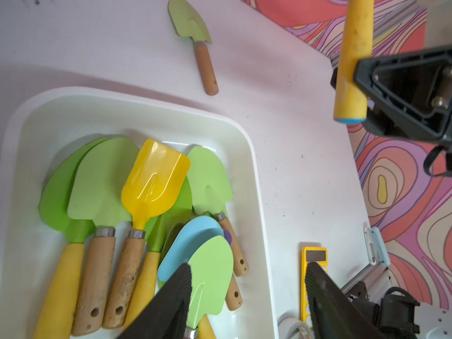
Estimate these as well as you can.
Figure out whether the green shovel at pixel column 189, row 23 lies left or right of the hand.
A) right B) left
B)
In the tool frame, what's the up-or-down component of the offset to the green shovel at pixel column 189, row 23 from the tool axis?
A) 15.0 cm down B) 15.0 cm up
B)
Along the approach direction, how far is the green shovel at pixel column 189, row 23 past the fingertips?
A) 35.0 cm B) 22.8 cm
A)
